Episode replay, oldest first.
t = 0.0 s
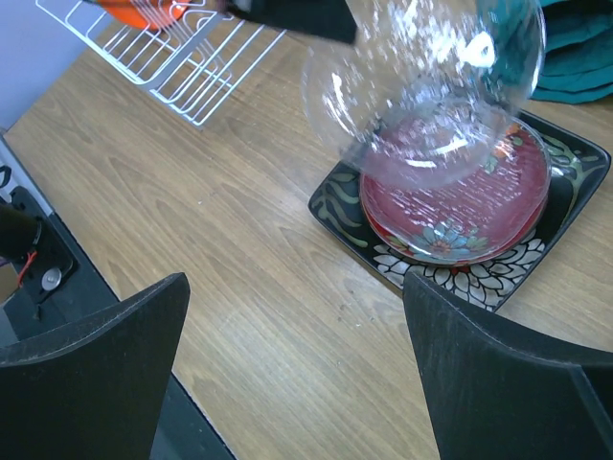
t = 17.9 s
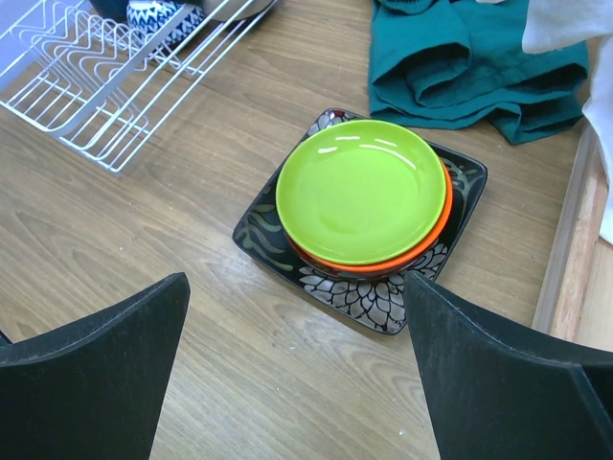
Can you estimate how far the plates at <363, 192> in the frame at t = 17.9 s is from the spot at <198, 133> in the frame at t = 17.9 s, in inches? ~9.9 inches
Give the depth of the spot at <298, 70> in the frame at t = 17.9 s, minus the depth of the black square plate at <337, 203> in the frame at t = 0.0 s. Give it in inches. 5.3 inches
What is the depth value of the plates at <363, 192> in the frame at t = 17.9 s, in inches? ~13.7 inches
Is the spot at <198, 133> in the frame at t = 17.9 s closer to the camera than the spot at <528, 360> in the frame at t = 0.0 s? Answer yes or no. no
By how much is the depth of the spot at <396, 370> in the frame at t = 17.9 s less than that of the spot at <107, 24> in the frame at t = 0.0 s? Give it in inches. 13.2 inches
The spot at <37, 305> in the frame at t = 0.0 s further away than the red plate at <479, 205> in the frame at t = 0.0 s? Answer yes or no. yes
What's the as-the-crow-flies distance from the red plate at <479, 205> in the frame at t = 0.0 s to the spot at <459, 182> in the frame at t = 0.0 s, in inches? ~1.1 inches
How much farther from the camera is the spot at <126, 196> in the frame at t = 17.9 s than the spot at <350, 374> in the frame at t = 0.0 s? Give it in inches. 5.2 inches
